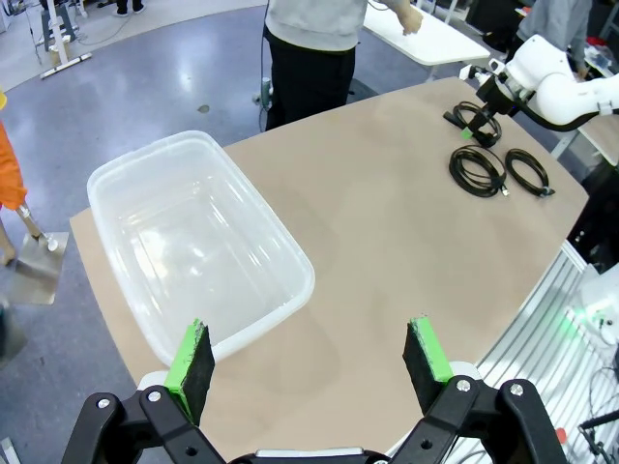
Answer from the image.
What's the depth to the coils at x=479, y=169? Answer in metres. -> 0.765 m
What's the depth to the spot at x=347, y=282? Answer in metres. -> 0.547 m
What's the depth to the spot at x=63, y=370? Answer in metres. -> 1.117 m
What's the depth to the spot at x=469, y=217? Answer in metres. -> 0.670 m
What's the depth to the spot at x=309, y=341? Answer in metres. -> 0.485 m
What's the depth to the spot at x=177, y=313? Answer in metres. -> 0.468 m
